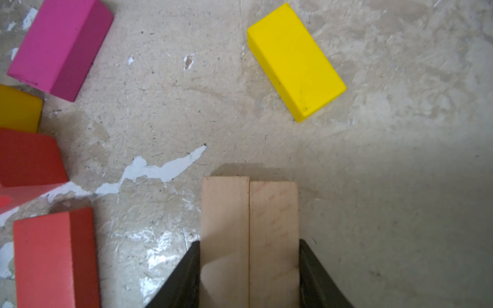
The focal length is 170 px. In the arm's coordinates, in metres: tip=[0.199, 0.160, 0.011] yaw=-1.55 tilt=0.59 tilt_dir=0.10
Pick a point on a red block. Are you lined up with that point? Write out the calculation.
Red block: at (55, 261)
Spot straight below the gripper: (244, 252)
Gap right in the picture: about -0.095 m
Gap up in the picture: about -0.002 m
Picture right, in the arm's axes = (cos(yaw), sin(yaw)) = (cos(-1.55), sin(-1.55)) = (0.021, -1.000)
Picture up, in the arm's axes = (-sin(yaw), cos(yaw)) = (1.000, 0.021)
Move = gap right * picture right + gap up * picture up = -0.095 * (0.021, -1.000) + (-0.002) * (1.000, 0.021) = (-0.004, 0.095) m
Goal = tip + move = (0.199, 0.160) + (-0.004, 0.095) = (0.195, 0.255) m
Distance to move = sqrt((-0.004)^2 + 0.095^2) = 0.095 m
Lined up (within 0.02 m)? 0.095 >= 0.02, so no
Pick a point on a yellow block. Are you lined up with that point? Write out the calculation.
Yellow block: at (303, 77)
Spot straight below the gripper: (244, 252)
Gap right in the picture: about 0.034 m
Gap up in the picture: about 0.087 m
Picture right, in the arm's axes = (cos(yaw), sin(yaw)) = (cos(-1.55), sin(-1.55)) = (0.021, -1.000)
Picture up, in the arm's axes = (-sin(yaw), cos(yaw)) = (1.000, 0.021)
Move = gap right * picture right + gap up * picture up = 0.034 * (0.021, -1.000) + 0.087 * (1.000, 0.021) = (0.088, -0.032) m
Goal = tip + move = (0.199, 0.160) + (0.088, -0.032) = (0.287, 0.128) m
Distance to move = sqrt(0.088^2 + (-0.032)^2) = 0.094 m
Lined up (within 0.02 m)? 0.094 >= 0.02, so no
